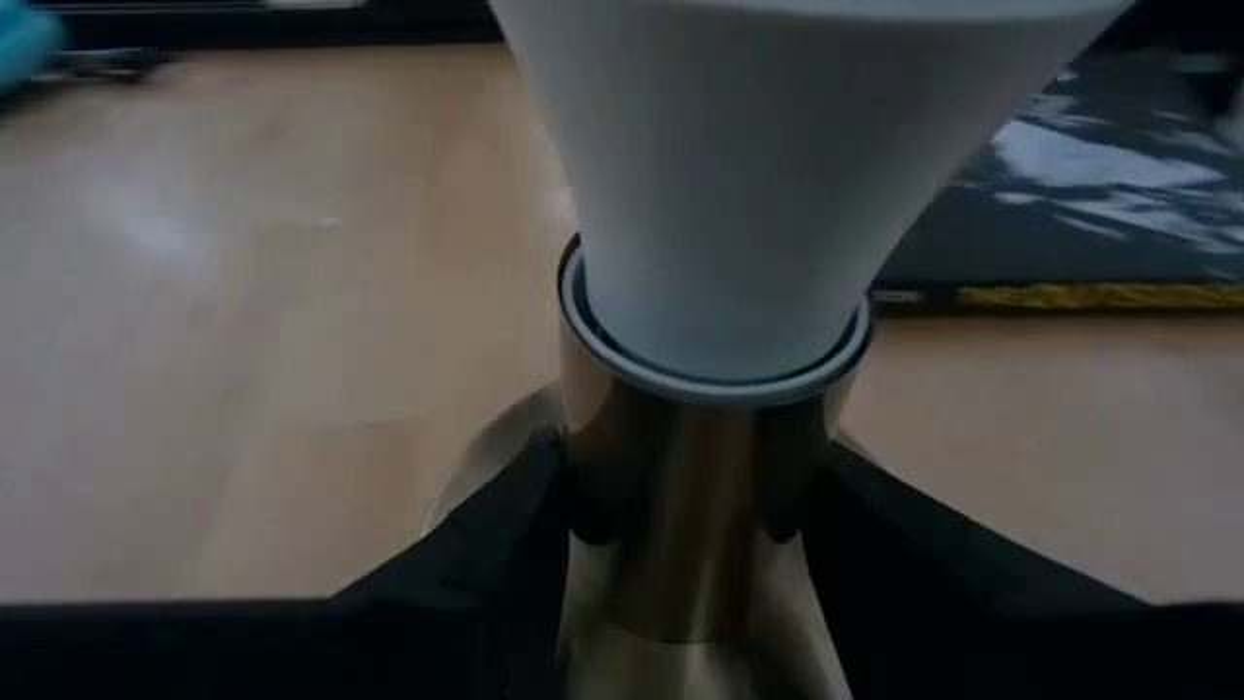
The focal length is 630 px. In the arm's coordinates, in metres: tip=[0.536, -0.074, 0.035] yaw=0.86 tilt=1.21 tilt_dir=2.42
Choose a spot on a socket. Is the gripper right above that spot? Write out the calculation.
Socket: at (692, 525)
Spot straight below the gripper: (671, 565)
Offset right in the image ~ -0.002 m
Offset up in the image ~ -0.023 m (as if seen from straight overhead; perspective puts the point's pixel above the landing spot)
Image right, in the arm's axes = (cos(yaw), sin(yaw)) = (cos(0.86), sin(0.86)) = (0.652, 0.758)
Image up, in the arm's axes = (-sin(yaw), cos(yaw)) = (-0.758, 0.652)
Move = offset right * image right + offset up * image up = -0.002 * (0.652, 0.758) + (-0.023) * (-0.758, 0.652) = (0.016, -0.017) m
Goal = tip + move = (0.536, -0.074) + (0.016, -0.017) = (0.552, -0.091) m
Distance to move = sqrt(0.016**2 + (-0.017)**2) = 0.023 m
Lined up (within 0.02 m)? 0.023 >= 0.02, so no
